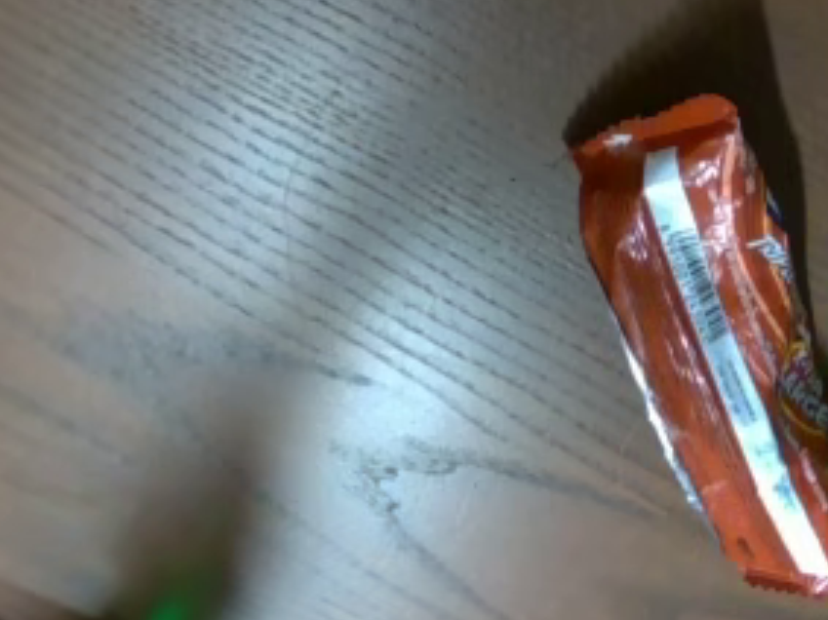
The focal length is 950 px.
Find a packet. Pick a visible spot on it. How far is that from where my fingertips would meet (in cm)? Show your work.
Where the fingertips would meet: pixel (407, 583), depth ≈ 9.5 cm
Packet: pixel (686, 241), depth ≈ 23.7 cm
Ahead = object depth − fingertip depth = 23.7 − 9.5 = 14.2 cm
Right of the fingertips ≈ 6.8 cm
Down from the fingertips ≈ -3.5 cm
Total distance = √(ahead² + right² + down²) = √(14.2² + 6.8² + (-3.5)²) = 16.1 cm
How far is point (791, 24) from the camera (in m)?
0.236
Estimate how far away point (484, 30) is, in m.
0.247
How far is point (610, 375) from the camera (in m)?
0.290
